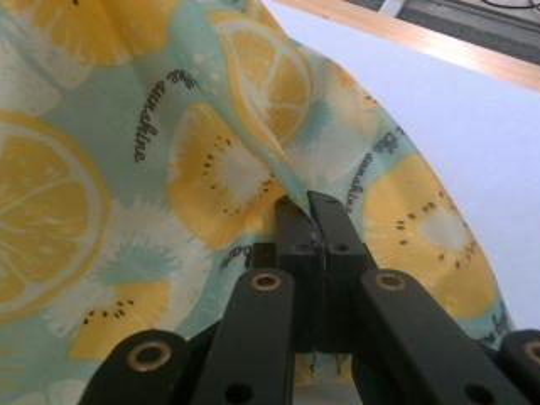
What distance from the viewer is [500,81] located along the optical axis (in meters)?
0.264

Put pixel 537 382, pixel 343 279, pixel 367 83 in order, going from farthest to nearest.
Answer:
pixel 367 83
pixel 343 279
pixel 537 382

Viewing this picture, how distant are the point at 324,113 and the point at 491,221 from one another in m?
0.125

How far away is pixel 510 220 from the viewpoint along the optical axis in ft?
0.687

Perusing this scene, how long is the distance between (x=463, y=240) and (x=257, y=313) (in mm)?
95

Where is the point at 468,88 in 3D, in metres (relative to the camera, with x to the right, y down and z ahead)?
(0.142, -0.082, 0.259)

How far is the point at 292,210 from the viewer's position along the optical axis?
0.381 ft

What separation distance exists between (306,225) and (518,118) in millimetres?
227

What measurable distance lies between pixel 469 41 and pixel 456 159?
52.73 inches

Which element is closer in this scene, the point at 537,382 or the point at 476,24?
the point at 537,382

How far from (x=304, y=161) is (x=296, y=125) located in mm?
16

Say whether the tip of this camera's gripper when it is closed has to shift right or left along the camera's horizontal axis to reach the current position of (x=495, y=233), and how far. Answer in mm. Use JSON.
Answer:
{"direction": "right", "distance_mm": 117}

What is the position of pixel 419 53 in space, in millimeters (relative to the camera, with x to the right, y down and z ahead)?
(114, -114, 278)

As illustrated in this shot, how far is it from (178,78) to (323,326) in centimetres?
8.1

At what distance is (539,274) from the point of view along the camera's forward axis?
195mm

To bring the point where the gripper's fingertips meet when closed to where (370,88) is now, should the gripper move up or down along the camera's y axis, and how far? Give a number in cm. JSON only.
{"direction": "up", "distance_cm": 8.7}

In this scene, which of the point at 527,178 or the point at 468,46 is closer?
the point at 527,178

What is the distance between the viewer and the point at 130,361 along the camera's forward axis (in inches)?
2.21

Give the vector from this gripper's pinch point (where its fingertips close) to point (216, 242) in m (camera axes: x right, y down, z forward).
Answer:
(-0.030, 0.008, 0.026)

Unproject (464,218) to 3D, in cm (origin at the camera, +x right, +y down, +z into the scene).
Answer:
(11.2, 0.9, 20.9)

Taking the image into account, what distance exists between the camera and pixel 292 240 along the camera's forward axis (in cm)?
9.0

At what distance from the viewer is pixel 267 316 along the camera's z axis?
0.064 metres

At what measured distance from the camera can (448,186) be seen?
219 millimetres

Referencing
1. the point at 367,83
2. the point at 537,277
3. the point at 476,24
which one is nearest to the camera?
the point at 537,277

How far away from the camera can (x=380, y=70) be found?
0.267m

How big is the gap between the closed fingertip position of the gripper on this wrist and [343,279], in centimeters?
3.2

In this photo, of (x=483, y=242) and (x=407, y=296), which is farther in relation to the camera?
(x=483, y=242)
